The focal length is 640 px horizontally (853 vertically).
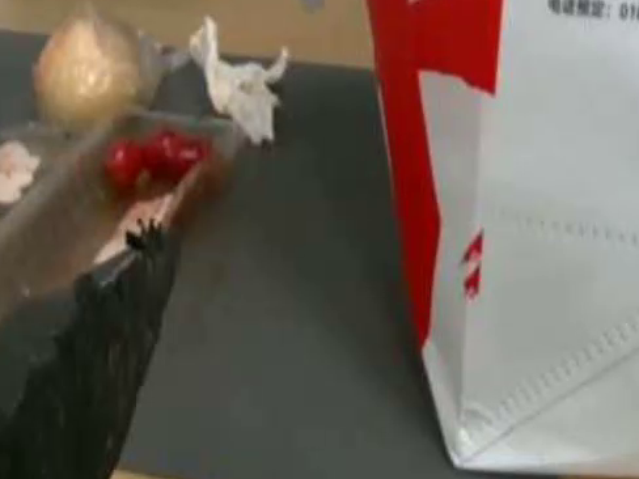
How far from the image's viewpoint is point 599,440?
0.259m

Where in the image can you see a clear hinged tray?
(8, 217)

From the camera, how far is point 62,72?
0.496 metres

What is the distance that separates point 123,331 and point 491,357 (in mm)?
191

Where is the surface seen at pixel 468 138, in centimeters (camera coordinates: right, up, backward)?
(5.7, 2.9, -23.8)

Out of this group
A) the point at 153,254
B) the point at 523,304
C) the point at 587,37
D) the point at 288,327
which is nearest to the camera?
the point at 153,254

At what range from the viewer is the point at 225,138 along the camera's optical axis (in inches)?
17.80

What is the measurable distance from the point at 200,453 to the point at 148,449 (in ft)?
0.079

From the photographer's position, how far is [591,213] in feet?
0.747

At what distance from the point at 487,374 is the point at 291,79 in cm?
36.6

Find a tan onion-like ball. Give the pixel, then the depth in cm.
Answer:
(88, 71), 49.6 cm

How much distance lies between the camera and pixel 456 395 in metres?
0.276

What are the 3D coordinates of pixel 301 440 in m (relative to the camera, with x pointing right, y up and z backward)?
(-0.008, -0.071, -0.301)

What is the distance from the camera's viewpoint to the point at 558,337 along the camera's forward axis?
0.248 metres

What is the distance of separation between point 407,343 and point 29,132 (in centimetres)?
32.1

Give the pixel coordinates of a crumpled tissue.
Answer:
[237, 87]

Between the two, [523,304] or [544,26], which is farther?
[523,304]

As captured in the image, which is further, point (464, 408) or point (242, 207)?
point (242, 207)

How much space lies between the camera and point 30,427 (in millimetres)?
81

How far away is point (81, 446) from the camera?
0.300 ft
